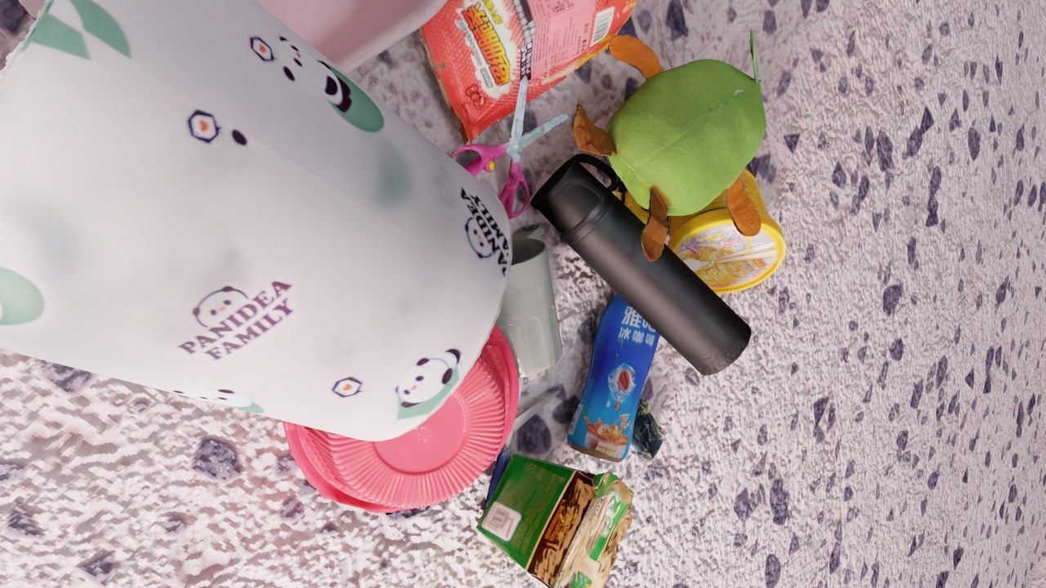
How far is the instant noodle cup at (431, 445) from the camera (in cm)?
58.2
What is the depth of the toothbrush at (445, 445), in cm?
68.7
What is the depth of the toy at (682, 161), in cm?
69.1
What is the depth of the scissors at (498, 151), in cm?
66.4
